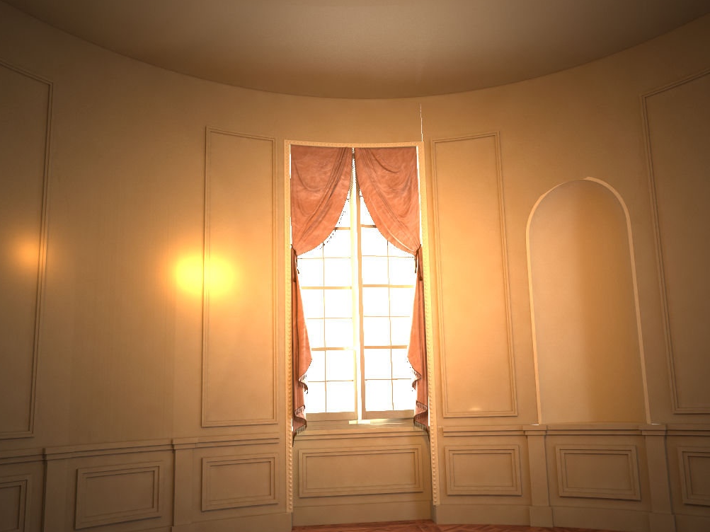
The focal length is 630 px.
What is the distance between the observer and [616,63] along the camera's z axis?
19.0 feet

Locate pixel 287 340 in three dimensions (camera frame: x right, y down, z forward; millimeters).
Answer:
(-640, 713, 5990)

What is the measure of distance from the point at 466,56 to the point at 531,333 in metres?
2.64

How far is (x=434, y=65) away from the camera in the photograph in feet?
19.7

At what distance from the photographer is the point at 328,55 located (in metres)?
5.82

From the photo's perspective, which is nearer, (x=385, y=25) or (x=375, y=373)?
(x=385, y=25)

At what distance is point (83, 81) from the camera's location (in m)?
5.48

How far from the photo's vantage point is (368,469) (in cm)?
605

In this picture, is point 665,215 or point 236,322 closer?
point 665,215

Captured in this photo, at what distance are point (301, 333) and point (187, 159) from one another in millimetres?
1933

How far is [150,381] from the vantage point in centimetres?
538

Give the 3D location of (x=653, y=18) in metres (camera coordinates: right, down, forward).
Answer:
(2.52, -2.09, 5.30)

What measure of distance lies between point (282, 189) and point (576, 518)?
409 cm

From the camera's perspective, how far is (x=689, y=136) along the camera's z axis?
523cm

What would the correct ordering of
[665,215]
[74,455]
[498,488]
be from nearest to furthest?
[74,455]
[665,215]
[498,488]

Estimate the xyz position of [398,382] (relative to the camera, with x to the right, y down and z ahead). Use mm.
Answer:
(430, 1161, 6198)

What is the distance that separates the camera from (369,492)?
19.6ft

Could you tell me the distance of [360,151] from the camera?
6.54 meters

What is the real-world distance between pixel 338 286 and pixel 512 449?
232cm

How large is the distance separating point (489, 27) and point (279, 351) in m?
3.44

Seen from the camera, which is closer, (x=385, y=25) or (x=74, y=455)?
(x=74, y=455)

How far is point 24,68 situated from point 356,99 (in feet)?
9.93

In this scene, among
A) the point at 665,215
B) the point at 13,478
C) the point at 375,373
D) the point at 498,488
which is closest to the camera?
the point at 13,478
